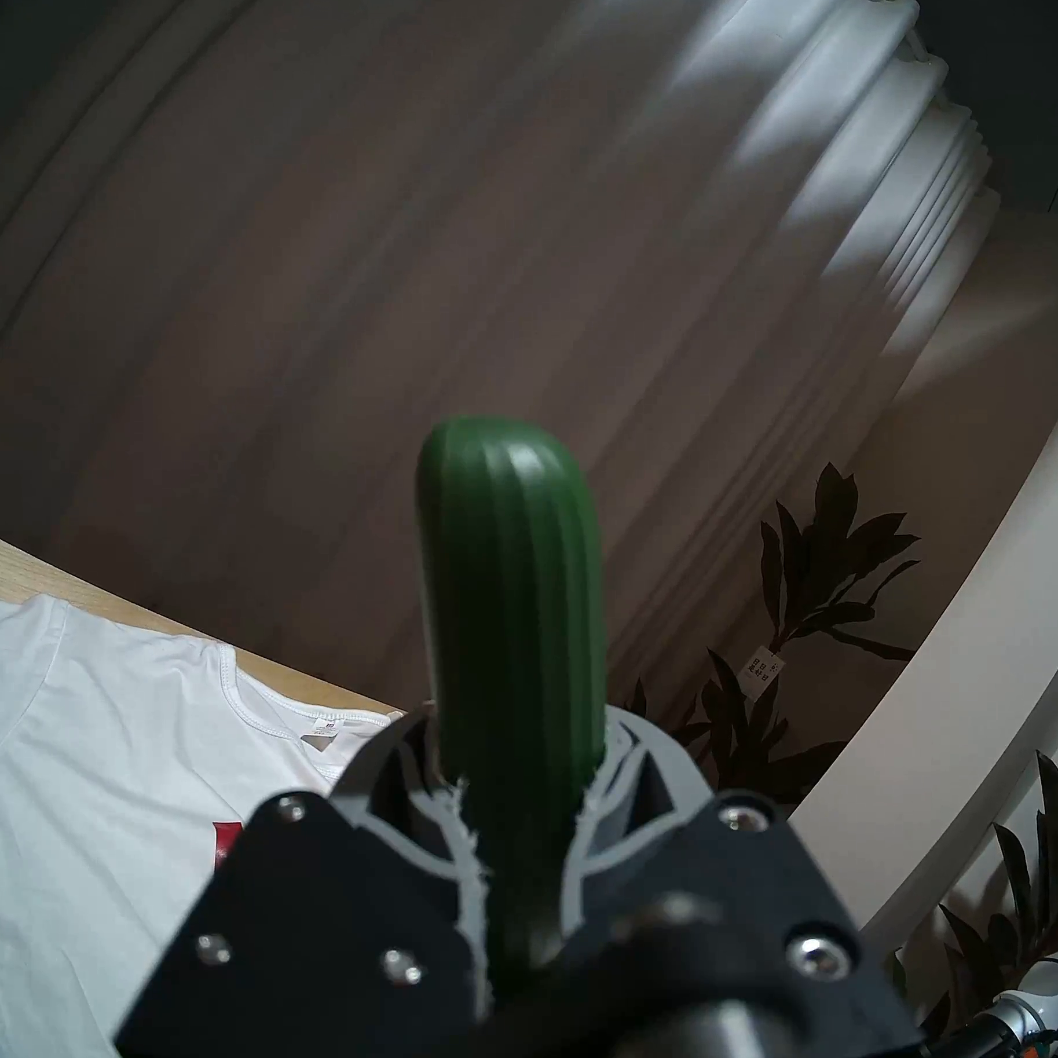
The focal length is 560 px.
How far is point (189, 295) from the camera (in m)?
0.831
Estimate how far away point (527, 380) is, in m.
1.151
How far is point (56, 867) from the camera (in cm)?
20.6
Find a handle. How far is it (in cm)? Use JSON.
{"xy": [511, 690], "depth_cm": 8.6}
